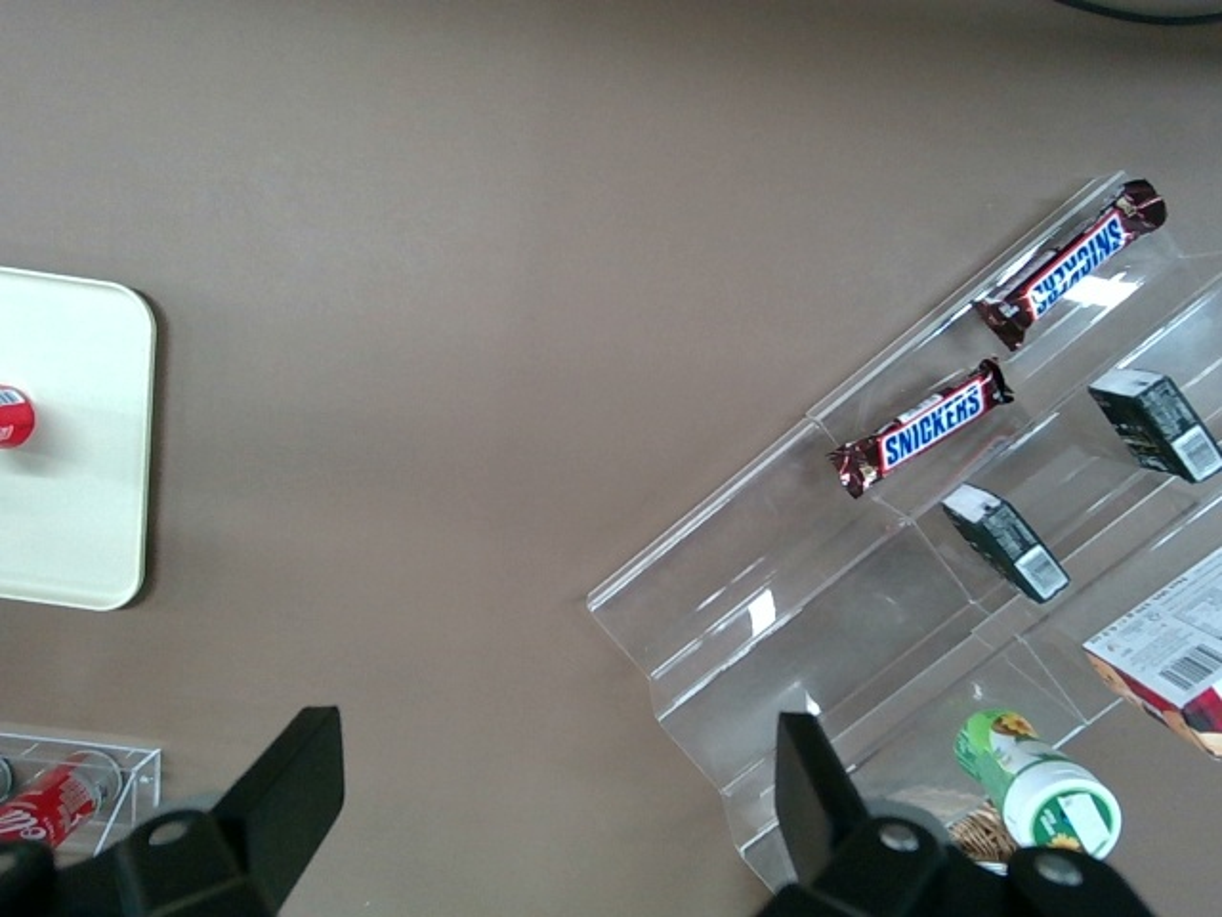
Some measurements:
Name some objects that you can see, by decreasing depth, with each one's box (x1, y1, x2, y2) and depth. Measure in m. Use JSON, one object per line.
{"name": "clear plastic display rack", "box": [588, 174, 1222, 888], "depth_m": 0.614}
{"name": "chocolate candy bar", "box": [829, 359, 1012, 497], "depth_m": 0.528}
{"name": "small black box", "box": [941, 483, 1069, 604], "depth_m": 0.464}

